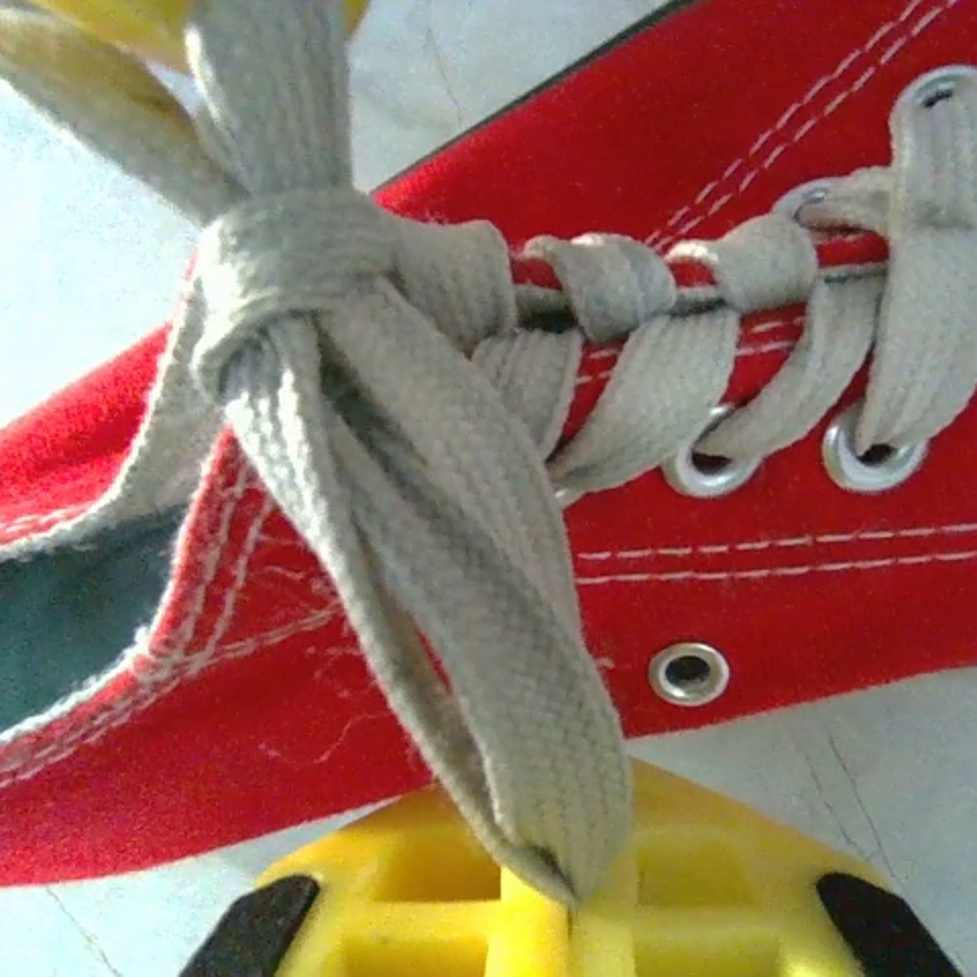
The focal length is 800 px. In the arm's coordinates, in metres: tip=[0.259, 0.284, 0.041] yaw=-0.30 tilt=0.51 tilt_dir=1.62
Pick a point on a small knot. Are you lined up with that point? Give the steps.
Small knot: pixel (290, 253)
Where the gripper would land: (603, 723)
Gap right in the image ≈ -0.008 m
Gap up in the image ≈ 0.050 m
Image right, in the arm's axes = (cos(yaw), sin(yaw)) = (cos(-0.30), sin(-0.30)) = (0.955, -0.296)
Image up, in the arm's axes = (-sin(yaw), cos(yaw)) = (0.296, 0.955)
Move = gap right × image right + gap up × image up = -0.008 × (0.955, -0.296) + 0.050 × (0.296, 0.955) = (0.007, 0.050) m
Target = tip + move = (0.259, 0.284) + (0.007, 0.050) = (0.266, 0.334) m
Distance to move = √(0.007² + 0.050²) = 0.050 m
Lined up (within 0.02 m)? 0.050 ≥ 0.02, so no
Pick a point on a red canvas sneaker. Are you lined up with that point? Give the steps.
Red canvas sneaker: pixel (841, 418)
Where the gripper would land: (603, 723)
Gap right in the image ≈ 0.028 m
Gap up in the image ≈ 0.041 m
Image right, in the arm's axes = (cos(yaw), sin(yaw)) = (cos(-0.30), sin(-0.30)) = (0.955, -0.296)
Image up, in the arm's axes = (-sin(yaw), cos(yaw)) = (0.296, 0.955)
Move = gap right × image right + gap up × image up = 0.028 × (0.955, -0.296) + 0.041 × (0.296, 0.955) = (0.039, 0.031) m
Target = tip + move = (0.259, 0.284) + (0.039, 0.031) = (0.298, 0.315) m
Distance to move = √(0.039² + 0.031²) = 0.050 m
Lined up (within 0.02 m)? 0.050 ≥ 0.02, so no
